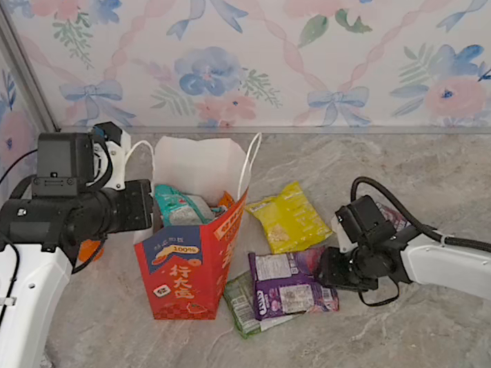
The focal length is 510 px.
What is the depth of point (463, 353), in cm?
89.6
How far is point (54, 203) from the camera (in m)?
0.52
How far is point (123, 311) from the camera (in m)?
0.94
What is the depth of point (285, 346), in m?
0.90
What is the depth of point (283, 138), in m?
1.22
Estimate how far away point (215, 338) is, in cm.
91.0
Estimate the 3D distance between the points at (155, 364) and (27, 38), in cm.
70.9
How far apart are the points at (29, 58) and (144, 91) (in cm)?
24.7
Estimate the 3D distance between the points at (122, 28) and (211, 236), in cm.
53.9
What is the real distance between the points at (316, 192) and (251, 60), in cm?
32.1
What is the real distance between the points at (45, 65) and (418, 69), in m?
0.82
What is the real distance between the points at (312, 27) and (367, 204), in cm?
45.2
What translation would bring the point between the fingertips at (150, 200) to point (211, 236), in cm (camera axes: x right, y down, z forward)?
9.3, 5.4, -1.5
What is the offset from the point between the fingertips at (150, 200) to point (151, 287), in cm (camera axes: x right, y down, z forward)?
-1.0, 14.1, 4.8
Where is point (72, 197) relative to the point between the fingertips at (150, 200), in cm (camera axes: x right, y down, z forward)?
-3.7, -1.0, -21.4
